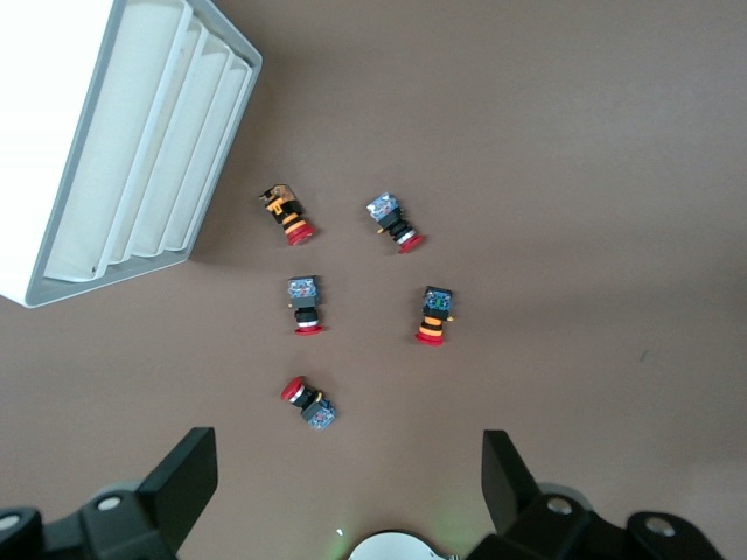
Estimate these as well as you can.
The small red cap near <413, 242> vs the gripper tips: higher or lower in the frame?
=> higher
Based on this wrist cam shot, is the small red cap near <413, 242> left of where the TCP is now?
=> no
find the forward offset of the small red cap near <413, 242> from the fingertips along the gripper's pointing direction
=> 43.6 centimeters
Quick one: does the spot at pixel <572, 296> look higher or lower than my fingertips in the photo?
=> higher
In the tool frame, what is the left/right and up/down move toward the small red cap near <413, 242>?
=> 5.7 centimeters right, 8.0 centimeters up
